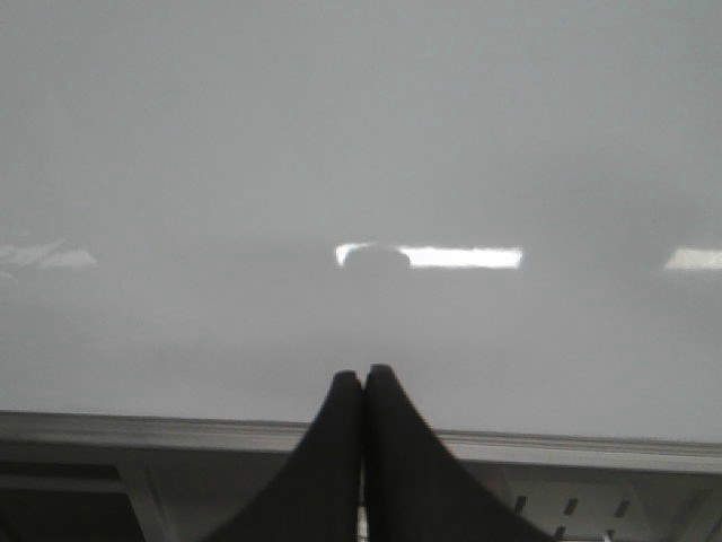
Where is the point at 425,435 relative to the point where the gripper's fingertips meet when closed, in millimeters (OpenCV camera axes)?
(9, -4, -31)

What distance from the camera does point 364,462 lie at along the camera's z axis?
9.5 centimetres

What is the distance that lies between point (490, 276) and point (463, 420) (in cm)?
8.9

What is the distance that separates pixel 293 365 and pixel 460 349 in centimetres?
10.2

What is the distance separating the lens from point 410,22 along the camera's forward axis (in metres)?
0.316

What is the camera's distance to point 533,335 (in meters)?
0.330

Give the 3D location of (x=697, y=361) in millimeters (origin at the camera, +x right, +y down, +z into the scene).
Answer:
(195, 60, 328)

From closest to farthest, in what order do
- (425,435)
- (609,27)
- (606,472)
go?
(425,435), (609,27), (606,472)

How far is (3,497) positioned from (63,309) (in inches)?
9.09

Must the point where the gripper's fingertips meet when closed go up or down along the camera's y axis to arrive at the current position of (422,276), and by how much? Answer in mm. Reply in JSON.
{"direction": "up", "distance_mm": 22}

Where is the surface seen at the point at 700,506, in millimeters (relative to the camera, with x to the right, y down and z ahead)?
(256, 189, 425)

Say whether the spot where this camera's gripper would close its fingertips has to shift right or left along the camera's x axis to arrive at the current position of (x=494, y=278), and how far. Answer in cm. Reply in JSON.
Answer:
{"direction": "right", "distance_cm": 7.6}

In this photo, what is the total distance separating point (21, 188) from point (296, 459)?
0.335m

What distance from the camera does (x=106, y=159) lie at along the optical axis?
335 millimetres

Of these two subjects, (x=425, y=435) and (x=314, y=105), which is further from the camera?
(x=314, y=105)

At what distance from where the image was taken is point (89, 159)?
1.102 feet

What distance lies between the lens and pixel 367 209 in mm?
329

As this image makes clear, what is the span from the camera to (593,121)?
31.8 centimetres

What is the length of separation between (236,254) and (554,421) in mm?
217

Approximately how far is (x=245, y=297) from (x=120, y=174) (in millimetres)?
106

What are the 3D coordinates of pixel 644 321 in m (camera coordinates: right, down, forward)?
(0.164, 0.036, 0.327)

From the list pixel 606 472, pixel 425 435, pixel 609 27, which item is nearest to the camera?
pixel 425 435

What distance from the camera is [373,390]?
4.00 inches

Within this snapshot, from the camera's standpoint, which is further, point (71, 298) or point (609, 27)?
point (71, 298)

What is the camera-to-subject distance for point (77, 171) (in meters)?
0.337

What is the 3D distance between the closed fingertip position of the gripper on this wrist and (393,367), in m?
0.221
